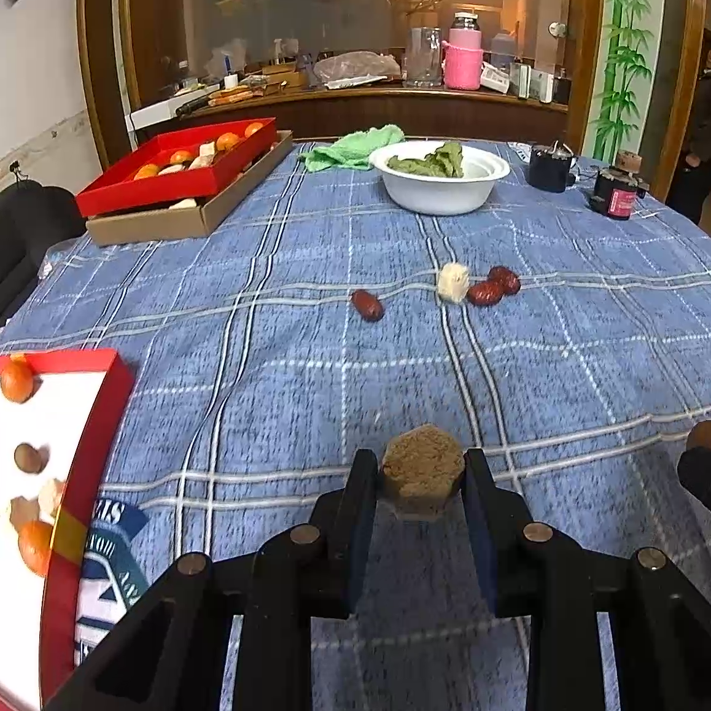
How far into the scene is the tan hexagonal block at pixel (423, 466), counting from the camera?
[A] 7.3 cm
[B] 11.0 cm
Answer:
B
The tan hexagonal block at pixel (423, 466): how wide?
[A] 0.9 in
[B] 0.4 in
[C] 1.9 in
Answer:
A
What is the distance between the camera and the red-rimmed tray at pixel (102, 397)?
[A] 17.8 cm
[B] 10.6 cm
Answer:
A
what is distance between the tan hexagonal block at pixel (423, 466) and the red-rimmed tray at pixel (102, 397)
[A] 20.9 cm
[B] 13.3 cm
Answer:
A
